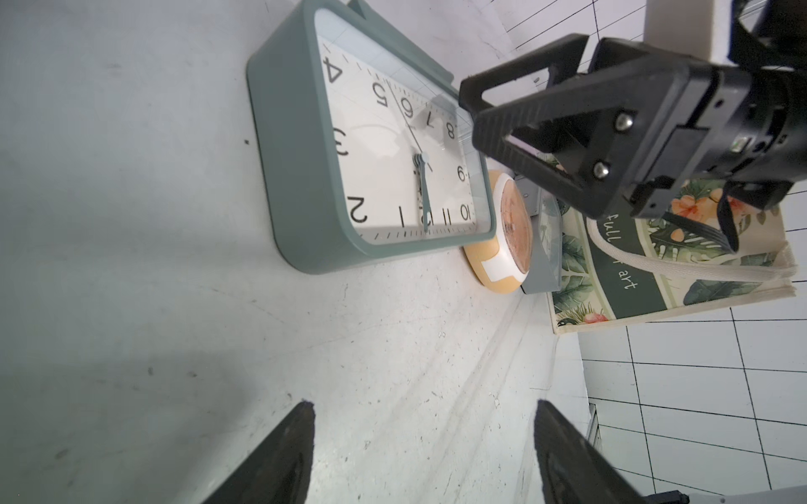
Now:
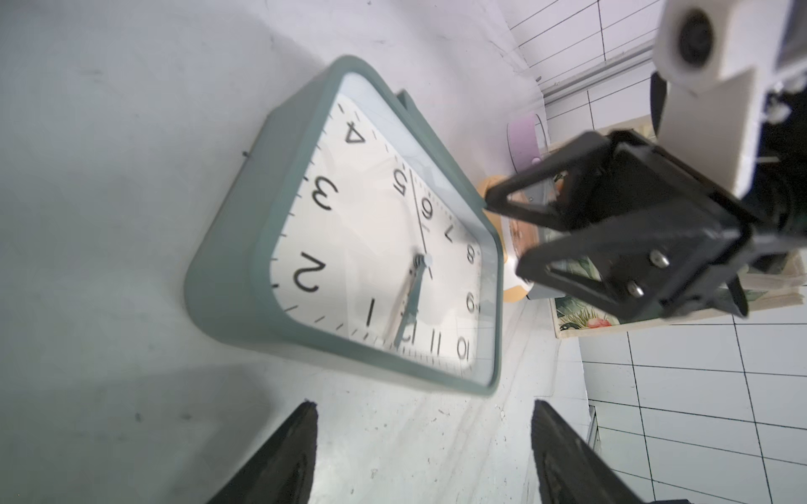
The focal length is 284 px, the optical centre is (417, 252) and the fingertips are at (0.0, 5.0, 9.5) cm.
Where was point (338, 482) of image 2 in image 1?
[332, 448]
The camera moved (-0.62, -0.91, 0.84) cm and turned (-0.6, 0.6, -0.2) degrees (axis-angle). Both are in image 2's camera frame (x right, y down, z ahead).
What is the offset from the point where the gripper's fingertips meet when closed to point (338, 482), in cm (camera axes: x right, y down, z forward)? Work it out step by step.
Same point in image 1: (332, 448)
Lens distortion: small
Corrected for the turn = (332, 448) rotated by (0.6, -0.6, 0.2) degrees = (329, 444)
Disparity in y = 444 - 482 = -38 px
Pixels from centre = 444 - 252 = 192 px
Depth = (focal length * move down - pixels from centre * move ahead) / disparity = (284 * (-0.91) - 192 * 0.84) / (-38) = (-258.44 - 161.28) / (-38) = -419.72 / (-38) = 11.0 cm
Right of the camera: about -3.1 cm
Down from the camera: about 8.4 cm
From the fingertips = (right, down, depth) - fingertips = (-3.1, 8.4, 11.0) - (0.0, 5.0, 9.5) = (-3.1, 3.4, 1.5) cm
Between the fingers? no
